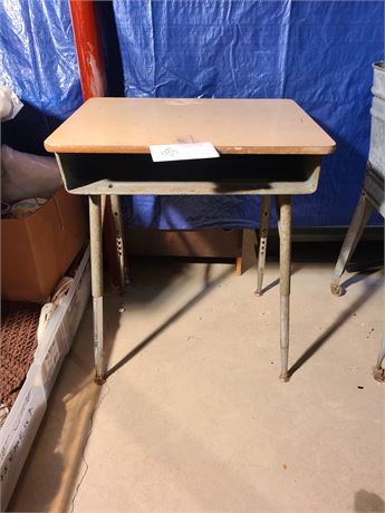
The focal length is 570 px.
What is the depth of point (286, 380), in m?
1.467
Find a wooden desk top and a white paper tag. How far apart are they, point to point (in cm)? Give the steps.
Wooden desk top: at (190, 127), depth ≈ 124.4 cm
White paper tag: at (182, 152), depth ≈ 110.8 cm
Difference across the image ≈ 8.0 cm
Depth difference = 124.4 - 110.8 = 13.6 cm
Total distance = √(difference across the image² + depth difference²) = √(8.0² + 13.6²) = 15.8 cm
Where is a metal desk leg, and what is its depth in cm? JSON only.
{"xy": [96, 280], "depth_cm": 135.4}
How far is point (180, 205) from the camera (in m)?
1.773
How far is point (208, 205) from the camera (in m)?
1.779
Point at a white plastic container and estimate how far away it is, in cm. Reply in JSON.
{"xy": [64, 326], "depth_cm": 152.8}
